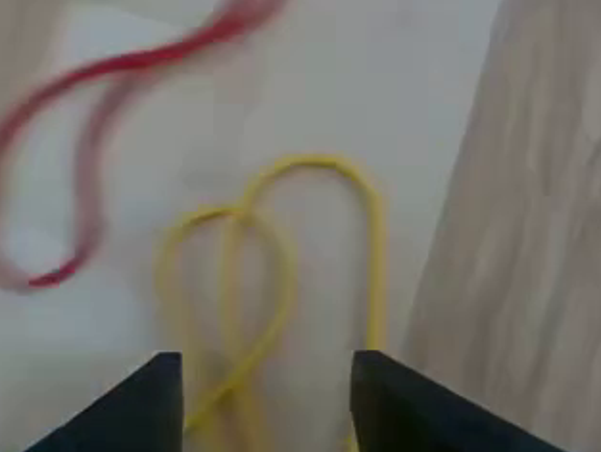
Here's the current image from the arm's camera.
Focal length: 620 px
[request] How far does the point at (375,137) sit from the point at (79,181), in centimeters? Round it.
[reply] 6 centimetres
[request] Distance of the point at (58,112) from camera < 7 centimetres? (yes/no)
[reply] no
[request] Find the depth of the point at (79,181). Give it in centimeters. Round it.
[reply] 13 centimetres
